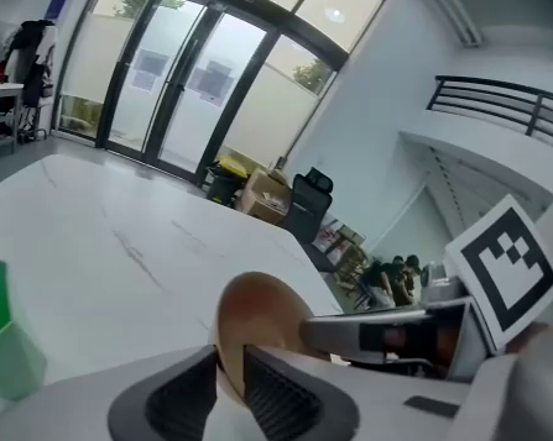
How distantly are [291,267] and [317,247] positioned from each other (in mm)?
1597

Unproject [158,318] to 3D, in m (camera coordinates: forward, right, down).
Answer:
(0.144, -0.115, 0.096)

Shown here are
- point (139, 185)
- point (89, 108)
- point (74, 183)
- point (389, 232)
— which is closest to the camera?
point (74, 183)

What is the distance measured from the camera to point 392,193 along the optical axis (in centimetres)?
320.2

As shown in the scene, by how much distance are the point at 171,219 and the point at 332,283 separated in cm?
312.3

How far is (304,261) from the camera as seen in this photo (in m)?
0.499

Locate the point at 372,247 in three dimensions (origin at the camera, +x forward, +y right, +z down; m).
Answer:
(3.698, 1.953, 0.488)

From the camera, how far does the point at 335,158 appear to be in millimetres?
2694

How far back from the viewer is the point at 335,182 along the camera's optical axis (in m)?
2.861

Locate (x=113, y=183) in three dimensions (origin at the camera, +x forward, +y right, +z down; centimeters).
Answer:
(28.3, -31.4, -9.0)

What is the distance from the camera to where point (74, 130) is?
5.542ft

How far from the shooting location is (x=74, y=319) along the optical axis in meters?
0.085

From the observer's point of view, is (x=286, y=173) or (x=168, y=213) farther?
(x=286, y=173)

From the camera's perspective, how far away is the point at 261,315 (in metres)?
0.136

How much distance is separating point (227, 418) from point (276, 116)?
2.919m

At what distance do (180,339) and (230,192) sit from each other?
2471mm

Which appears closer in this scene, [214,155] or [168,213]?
[168,213]

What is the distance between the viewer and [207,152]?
2.459 m

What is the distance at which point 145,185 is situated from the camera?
13.54 inches

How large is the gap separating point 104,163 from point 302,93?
2745 millimetres

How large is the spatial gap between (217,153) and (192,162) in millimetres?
381

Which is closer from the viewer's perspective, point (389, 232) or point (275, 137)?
point (275, 137)

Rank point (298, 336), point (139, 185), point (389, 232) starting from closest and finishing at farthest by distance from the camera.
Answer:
1. point (298, 336)
2. point (139, 185)
3. point (389, 232)
